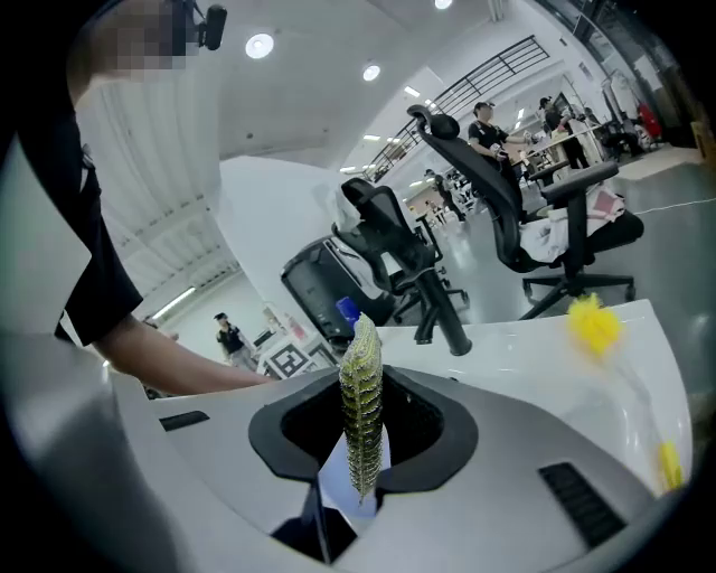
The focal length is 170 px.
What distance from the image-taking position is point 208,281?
319.1 centimetres

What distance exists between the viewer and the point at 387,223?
1.058 metres

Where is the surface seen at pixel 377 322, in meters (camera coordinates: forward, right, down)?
(1.642, 0.108, 0.375)

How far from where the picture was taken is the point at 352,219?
0.972m

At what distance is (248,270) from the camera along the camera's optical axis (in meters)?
1.550

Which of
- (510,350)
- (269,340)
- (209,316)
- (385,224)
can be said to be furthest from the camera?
(209,316)

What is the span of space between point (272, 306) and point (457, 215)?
14.322 feet

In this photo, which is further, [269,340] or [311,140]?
[311,140]

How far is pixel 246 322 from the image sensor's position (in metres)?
3.439

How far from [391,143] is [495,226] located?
6113 mm

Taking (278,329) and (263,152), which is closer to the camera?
(278,329)

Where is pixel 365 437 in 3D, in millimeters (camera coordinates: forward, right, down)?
(77, -1, 86)

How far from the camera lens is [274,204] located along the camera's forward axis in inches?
76.91

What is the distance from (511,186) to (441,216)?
4.133 m

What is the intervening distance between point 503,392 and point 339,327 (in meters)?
1.440

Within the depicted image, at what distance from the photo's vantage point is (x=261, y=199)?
1.851m

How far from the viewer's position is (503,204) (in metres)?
0.449

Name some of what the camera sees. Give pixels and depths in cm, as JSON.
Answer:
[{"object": "scrubber", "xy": [359, 368], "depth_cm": 7.7}]
